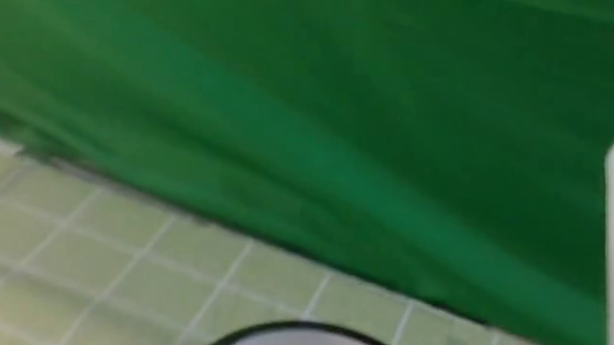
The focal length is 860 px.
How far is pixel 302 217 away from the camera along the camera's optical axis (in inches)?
18.99

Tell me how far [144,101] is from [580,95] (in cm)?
23.9

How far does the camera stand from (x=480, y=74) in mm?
423

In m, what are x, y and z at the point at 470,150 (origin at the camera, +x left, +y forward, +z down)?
(-0.083, 0.442, -0.011)

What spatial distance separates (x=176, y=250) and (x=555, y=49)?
0.223m

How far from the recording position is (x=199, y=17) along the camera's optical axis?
1.545 feet

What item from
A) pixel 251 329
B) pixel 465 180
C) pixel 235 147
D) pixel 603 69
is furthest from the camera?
pixel 235 147

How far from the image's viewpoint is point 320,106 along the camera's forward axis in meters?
0.465

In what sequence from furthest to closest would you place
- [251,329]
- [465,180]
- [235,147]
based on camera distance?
[235,147]
[465,180]
[251,329]

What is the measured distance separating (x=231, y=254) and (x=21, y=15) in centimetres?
18.6

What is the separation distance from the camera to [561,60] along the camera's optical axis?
40.4 centimetres

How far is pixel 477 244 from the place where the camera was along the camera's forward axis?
457 millimetres

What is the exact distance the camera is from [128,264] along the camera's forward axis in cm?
46.0

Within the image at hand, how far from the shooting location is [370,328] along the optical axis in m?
0.445

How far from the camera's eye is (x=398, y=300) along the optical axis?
46.6cm

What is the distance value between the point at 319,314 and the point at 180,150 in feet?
0.422

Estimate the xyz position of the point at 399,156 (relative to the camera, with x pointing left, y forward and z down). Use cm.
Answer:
(-4.9, 45.9, -0.8)

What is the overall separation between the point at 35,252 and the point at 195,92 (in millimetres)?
121

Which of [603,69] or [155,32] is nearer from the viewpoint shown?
[603,69]

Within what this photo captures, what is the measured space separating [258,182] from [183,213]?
0.163 feet

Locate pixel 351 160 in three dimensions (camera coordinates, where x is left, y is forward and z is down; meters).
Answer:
(-0.024, 0.468, -0.006)

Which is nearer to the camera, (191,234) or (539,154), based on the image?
(539,154)
